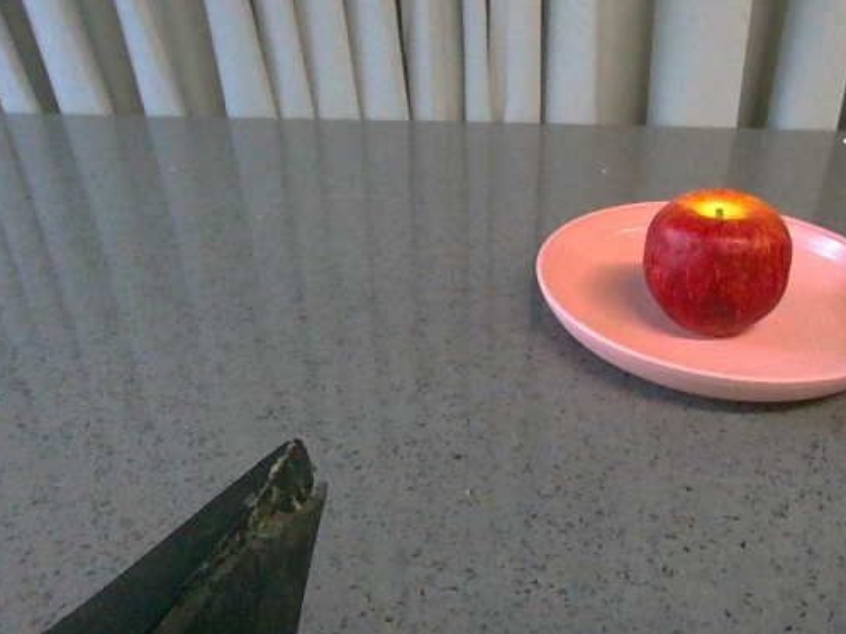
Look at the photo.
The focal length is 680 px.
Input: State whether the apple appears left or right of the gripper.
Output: right
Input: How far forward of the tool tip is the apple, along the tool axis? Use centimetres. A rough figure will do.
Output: 20 cm
